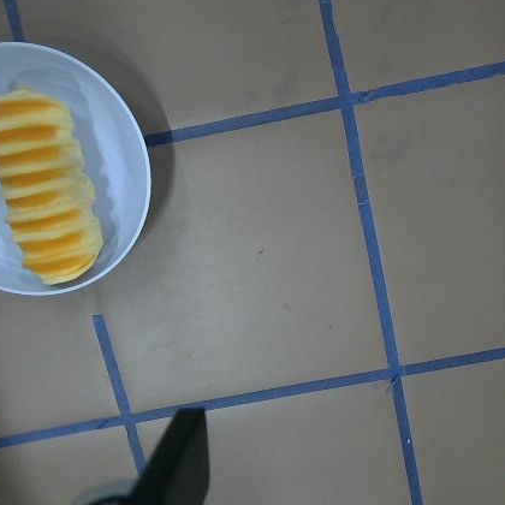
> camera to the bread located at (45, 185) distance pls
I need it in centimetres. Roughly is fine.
The camera is 43 cm from the bread located at (45, 185).
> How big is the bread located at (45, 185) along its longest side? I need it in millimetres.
close to 151 mm
